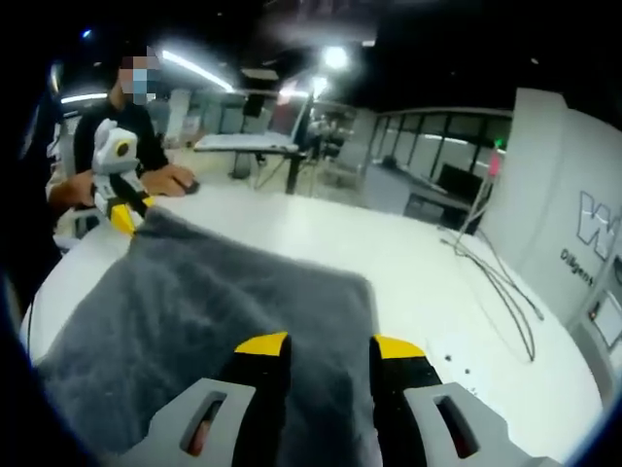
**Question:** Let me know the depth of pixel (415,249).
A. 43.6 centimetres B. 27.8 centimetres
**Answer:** A.

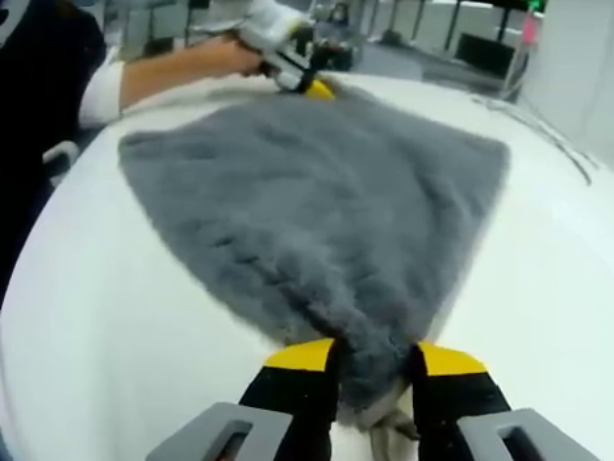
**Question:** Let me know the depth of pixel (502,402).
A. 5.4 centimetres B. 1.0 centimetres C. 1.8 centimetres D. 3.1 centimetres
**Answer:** A.

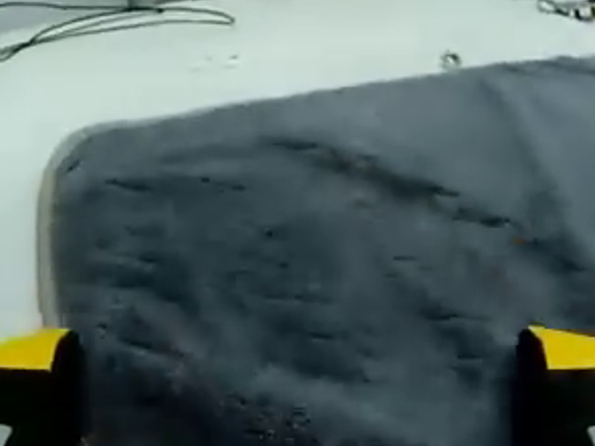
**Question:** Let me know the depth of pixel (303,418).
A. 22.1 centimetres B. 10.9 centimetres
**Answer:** B.

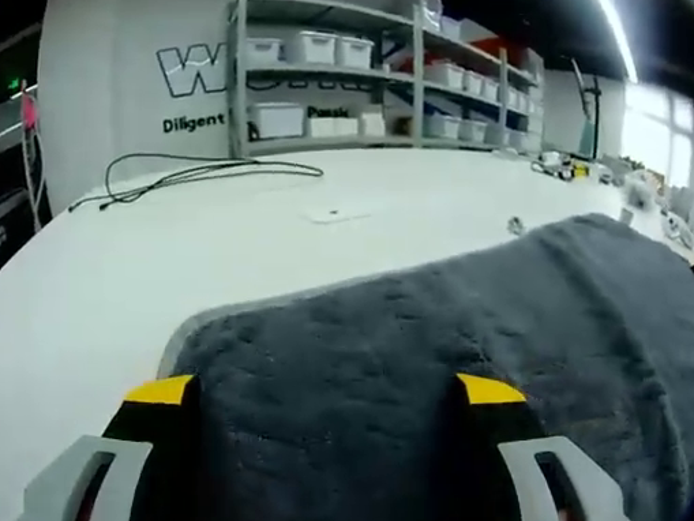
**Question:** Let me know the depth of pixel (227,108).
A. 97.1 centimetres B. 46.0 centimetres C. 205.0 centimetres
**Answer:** C.

